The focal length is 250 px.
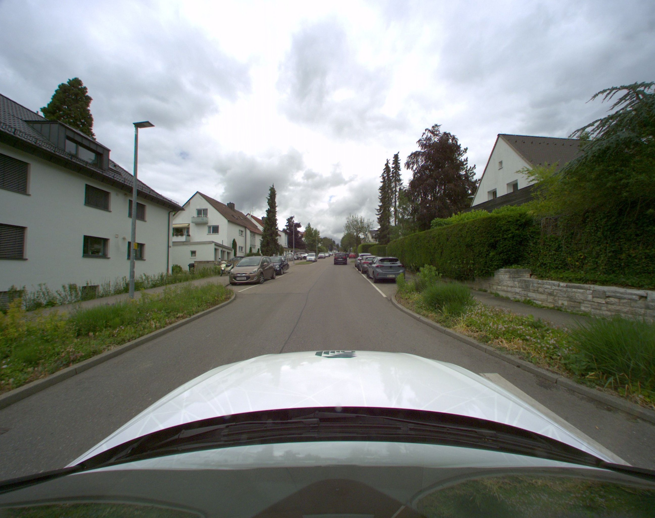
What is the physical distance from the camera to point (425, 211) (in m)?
32.6

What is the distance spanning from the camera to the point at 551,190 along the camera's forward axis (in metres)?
6.75

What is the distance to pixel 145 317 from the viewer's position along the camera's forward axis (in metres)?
5.55

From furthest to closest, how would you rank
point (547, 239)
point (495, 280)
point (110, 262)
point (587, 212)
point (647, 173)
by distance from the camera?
point (110, 262)
point (495, 280)
point (547, 239)
point (587, 212)
point (647, 173)

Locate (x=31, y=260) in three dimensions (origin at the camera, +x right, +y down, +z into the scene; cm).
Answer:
(-1321, 13, 1077)

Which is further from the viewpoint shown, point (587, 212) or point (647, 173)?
point (587, 212)

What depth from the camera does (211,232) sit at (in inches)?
1490

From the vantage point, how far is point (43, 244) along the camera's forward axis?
1124cm

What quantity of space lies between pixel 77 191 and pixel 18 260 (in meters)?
4.33

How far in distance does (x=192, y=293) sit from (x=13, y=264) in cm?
924

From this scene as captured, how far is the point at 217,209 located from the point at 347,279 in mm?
30342

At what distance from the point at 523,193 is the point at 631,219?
8.96 metres

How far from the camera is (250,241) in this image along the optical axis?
43421mm

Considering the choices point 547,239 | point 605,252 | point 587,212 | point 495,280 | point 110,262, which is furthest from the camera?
point 110,262

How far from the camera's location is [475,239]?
30.6 feet

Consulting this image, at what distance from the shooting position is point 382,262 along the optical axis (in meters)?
13.3

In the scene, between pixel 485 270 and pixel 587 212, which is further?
pixel 485 270

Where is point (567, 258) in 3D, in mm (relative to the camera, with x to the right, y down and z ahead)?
(6803, 13, 7094)

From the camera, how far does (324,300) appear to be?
8.43 metres

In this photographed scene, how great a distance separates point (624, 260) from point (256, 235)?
45334 millimetres

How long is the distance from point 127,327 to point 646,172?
11.0 metres

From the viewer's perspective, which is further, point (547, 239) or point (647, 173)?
point (547, 239)

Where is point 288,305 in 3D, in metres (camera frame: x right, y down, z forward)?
(-1.37, 1.48, 7.73)
